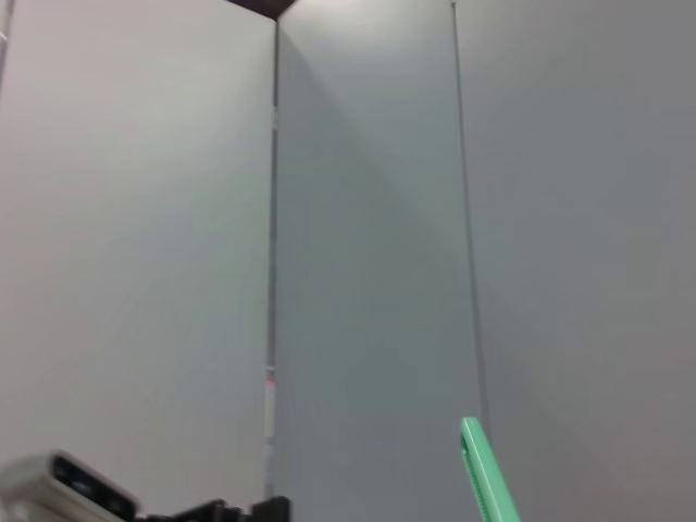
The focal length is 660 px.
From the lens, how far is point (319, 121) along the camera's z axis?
3.341ft

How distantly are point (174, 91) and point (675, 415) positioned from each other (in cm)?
84.3

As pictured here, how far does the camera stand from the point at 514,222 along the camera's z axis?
676 mm

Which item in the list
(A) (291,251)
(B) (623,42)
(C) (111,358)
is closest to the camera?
(B) (623,42)

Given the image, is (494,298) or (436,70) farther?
(436,70)

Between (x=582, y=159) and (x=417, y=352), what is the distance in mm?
277

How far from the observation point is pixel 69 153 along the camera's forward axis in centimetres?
92.4

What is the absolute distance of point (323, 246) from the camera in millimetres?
945

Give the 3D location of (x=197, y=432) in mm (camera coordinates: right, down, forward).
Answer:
(-218, 234, 912)

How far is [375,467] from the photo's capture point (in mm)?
773

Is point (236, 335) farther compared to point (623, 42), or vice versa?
point (236, 335)

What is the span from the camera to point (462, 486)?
0.666 m

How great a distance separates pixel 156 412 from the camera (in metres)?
0.890

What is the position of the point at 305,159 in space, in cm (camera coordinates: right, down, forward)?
(-7.9, -16.2, 103.3)

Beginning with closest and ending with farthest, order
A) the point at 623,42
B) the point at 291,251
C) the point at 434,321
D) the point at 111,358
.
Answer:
the point at 623,42
the point at 434,321
the point at 111,358
the point at 291,251

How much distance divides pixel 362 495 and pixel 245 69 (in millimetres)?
723

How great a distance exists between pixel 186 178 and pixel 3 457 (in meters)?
0.451

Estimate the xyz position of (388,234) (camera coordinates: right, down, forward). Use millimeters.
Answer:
(42, -36, 834)

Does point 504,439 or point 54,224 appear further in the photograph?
point 54,224

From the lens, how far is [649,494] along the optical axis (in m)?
0.518

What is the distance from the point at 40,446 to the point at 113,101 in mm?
494

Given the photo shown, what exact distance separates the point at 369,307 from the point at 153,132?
0.444 metres

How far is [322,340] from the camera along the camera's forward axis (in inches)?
35.61
